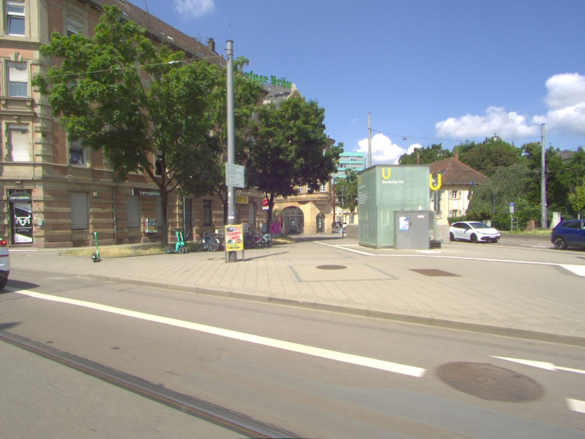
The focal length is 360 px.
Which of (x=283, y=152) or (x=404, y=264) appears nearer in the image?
(x=404, y=264)

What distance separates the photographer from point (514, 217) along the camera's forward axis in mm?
48319

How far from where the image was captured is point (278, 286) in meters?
8.06

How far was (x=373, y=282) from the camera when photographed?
846cm

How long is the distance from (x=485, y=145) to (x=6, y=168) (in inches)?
3360

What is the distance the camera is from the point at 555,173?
4624 centimetres

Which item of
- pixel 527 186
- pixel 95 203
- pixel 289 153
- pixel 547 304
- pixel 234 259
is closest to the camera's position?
pixel 547 304

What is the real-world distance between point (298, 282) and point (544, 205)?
161 feet

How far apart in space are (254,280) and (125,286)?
3.20 metres

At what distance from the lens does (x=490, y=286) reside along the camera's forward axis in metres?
8.04

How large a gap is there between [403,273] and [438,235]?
15583mm

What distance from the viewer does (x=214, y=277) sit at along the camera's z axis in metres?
9.33

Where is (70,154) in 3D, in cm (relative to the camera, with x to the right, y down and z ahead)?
(-1401, -391, 2206)

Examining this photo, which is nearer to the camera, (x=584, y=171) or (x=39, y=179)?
(x=39, y=179)

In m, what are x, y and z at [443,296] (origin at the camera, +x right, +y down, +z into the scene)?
(2.90, 1.42, 7.00)

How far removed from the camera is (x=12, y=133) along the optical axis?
20573 mm

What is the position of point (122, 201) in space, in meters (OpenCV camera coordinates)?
(-12.21, -1.27, 25.27)

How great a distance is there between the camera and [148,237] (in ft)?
88.7

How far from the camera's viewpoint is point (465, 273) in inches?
391

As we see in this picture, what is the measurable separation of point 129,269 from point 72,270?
2.02 m

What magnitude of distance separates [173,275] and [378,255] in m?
8.08

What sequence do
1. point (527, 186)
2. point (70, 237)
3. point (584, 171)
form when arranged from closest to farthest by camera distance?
point (70, 237) < point (584, 171) < point (527, 186)
